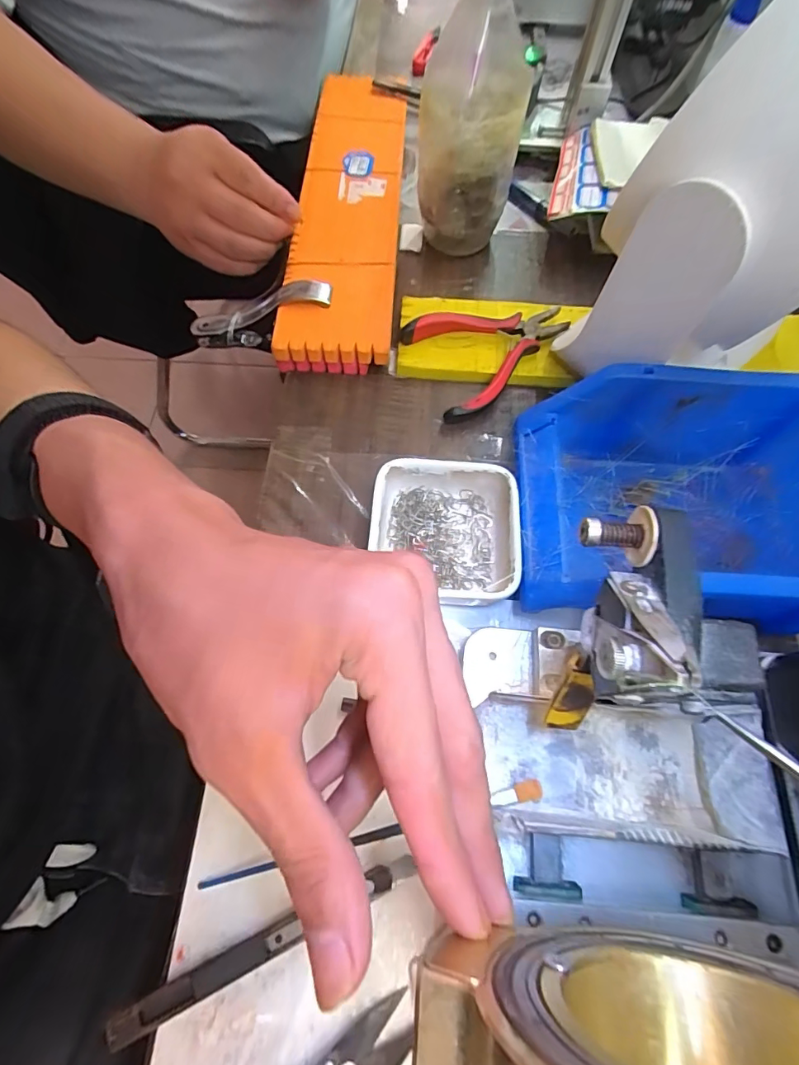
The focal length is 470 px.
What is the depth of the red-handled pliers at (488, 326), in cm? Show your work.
Opposite edges: (399, 330), (567, 330)
Actual size across the line of sight ≈ 11.6 cm
Apparent size = 567 - 399 = 168 px
Distance from the camera = focal length × actual size / apparent size = 470 × 11.6 / 168 = 32.5 cm
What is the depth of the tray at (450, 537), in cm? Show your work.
Opposite edges: (369, 531), (521, 531)
Actual size across the line of sight ≈ 8.9 cm
Apparent size = 521 - 369 = 152 px
Distance from the camera = focal length × actual size / apparent size = 470 × 8.9 / 152 = 27.5 cm
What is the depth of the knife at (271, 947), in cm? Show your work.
Opposite edges: (105, 1041), (409, 858)
Actual size across the line of sight ≈ 15.7 cm
Apparent size = √((409 - 105)² + (1041 - 858)²) = 355 px
Distance from the camera = focal length × actual size / apparent size = 470 × 15.7 / 355 = 20.8 cm
